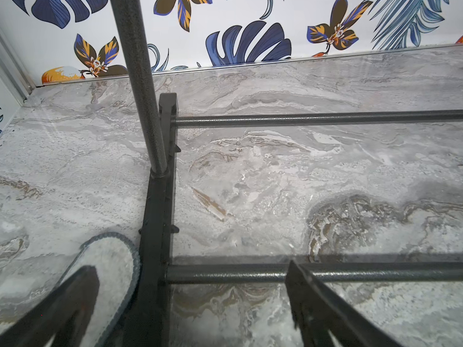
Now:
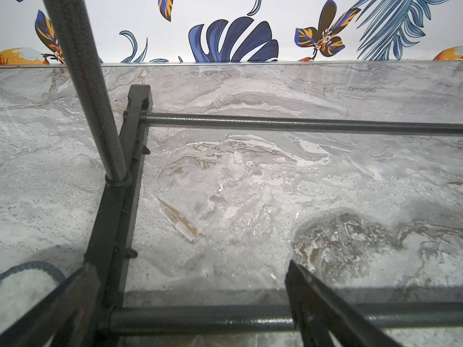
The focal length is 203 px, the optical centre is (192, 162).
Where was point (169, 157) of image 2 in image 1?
[197, 153]
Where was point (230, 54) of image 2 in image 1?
[245, 56]
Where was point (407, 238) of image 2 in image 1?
[412, 214]
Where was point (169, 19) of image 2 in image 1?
[188, 30]
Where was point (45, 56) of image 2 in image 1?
[81, 72]
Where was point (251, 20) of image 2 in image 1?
[263, 23]
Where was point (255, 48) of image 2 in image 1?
[269, 48]
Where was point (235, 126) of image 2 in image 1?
[253, 123]
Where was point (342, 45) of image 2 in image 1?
[356, 38]
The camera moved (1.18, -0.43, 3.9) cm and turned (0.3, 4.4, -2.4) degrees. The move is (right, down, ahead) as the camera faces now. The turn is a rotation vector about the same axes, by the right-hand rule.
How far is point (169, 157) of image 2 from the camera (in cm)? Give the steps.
Match in image 1: (197, 153)
Lens distortion: small
With the camera's turn undone = (197, 153) rotated by (-0.3, -4.4, 2.4) degrees = (182, 154)
Disparity in x = 182 - 169 = 13 px
Pixels from centre = 182 - 192 = -10 px
Depth = (focal length · move right - pixels from centre · move ahead) / disparity = (203 · 1.18 - (-10) · 3.9) / 13 = (239.54 - (-39)) / 13 = 278.54 / 13 = 21.4 cm
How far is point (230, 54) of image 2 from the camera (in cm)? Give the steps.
Match in image 1: (245, 56)
Lens distortion: small, but non-square pixels can throw off triangulation
Estimated depth ≈ 42.1 cm
